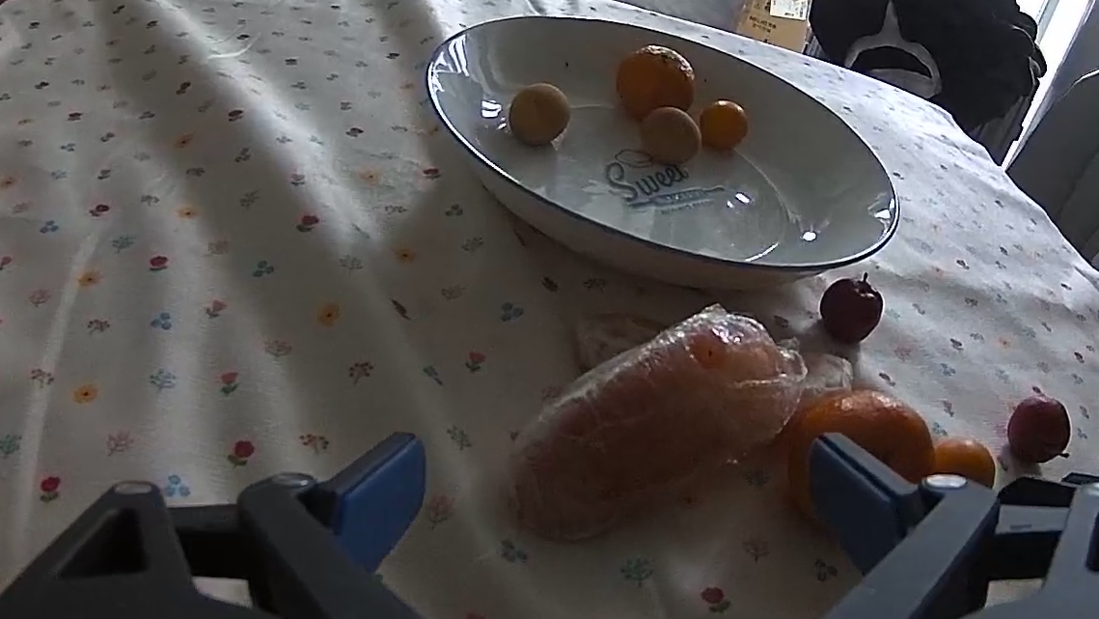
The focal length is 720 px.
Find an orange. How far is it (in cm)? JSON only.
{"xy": [654, 74], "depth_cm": 33.7}
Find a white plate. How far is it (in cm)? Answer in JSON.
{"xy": [804, 201], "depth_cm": 31.8}
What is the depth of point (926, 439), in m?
0.183
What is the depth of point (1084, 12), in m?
1.080
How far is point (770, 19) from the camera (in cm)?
235.0
